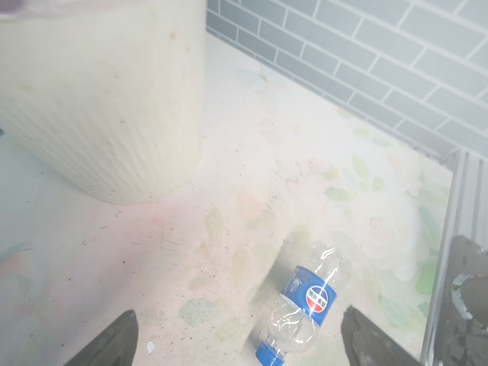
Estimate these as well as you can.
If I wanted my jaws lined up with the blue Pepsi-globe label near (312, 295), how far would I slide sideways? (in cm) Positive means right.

8.5

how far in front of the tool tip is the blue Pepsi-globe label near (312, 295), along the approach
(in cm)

10.5

